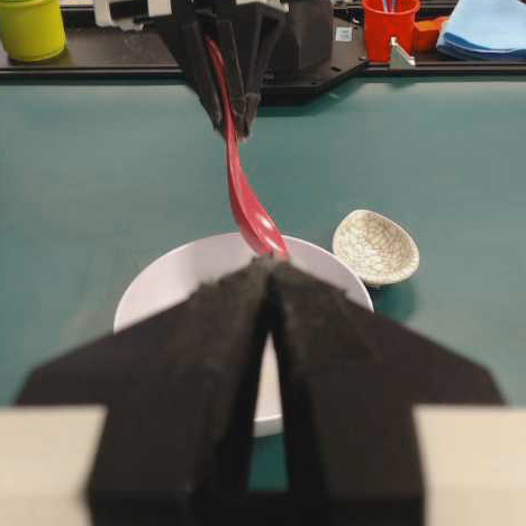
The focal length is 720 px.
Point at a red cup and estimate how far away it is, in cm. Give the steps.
Pixel: (388, 24)
Edges: (363, 25), (414, 25)
Apparent size = 414 - 363 = 51 px
True size: about 5.7 cm
Depth = focal length * true size / apparent size = 720 * 5.7 / 51 = 80.5 cm
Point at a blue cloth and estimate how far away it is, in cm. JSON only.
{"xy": [510, 29], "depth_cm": 83.9}
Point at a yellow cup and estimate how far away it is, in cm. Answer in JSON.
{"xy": [26, 20], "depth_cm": 80.5}
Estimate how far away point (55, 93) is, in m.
0.779
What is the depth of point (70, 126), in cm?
72.2
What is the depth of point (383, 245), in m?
0.548
